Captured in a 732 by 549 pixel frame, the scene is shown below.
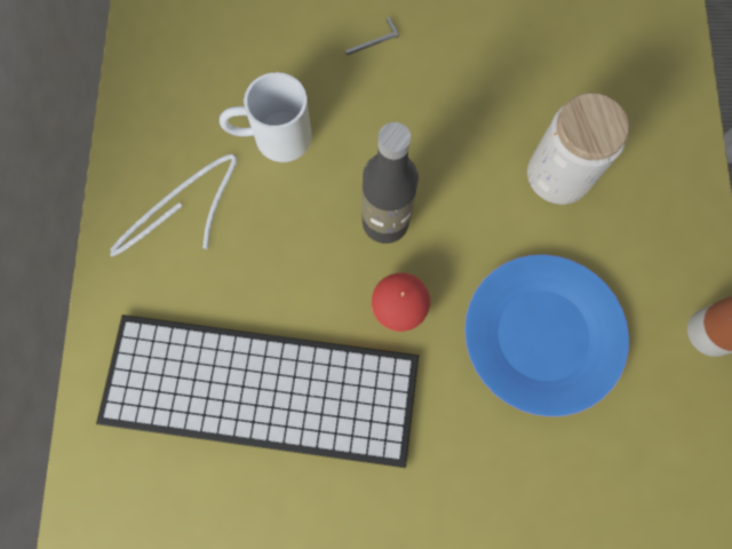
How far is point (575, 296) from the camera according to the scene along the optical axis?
82.0 cm

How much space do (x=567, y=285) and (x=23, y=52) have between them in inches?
39.12

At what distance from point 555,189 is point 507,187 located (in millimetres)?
68

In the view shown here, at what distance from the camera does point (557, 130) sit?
0.744 metres

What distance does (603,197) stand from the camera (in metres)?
0.862

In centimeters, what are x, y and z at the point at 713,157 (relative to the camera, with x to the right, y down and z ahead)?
(45.3, -15.3, 87.8)

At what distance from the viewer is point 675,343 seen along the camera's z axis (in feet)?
2.667

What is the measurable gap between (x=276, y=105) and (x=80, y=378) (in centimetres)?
41.3

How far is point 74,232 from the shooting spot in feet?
4.555

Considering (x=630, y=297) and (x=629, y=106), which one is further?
(x=629, y=106)

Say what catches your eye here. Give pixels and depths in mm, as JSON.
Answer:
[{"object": "jar", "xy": [578, 148], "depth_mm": 727}, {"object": "mug", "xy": [275, 109], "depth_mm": 876}, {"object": "plate", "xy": [547, 335], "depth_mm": 810}]

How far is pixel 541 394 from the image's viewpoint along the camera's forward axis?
0.785 m

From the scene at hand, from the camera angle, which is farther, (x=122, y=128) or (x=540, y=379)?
(x=122, y=128)

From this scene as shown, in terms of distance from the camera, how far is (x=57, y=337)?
4.324 feet

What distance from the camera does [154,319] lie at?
0.802 m

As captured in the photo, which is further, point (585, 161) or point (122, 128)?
point (122, 128)

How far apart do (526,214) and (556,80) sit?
0.652ft

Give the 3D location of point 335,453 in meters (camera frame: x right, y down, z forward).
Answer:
(-0.034, 0.203, 0.762)
